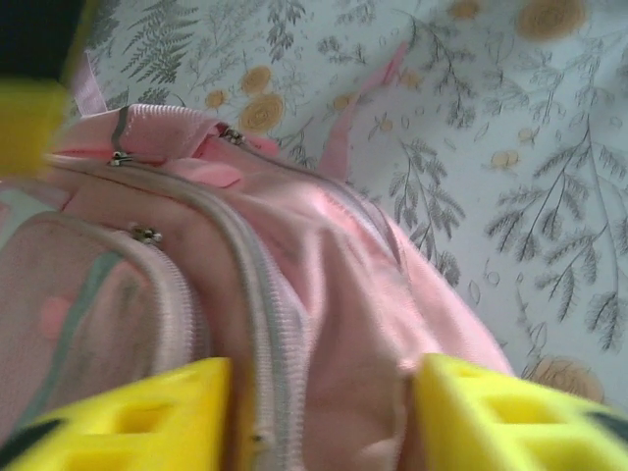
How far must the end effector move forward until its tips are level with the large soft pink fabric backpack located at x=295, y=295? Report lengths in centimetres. 1.4
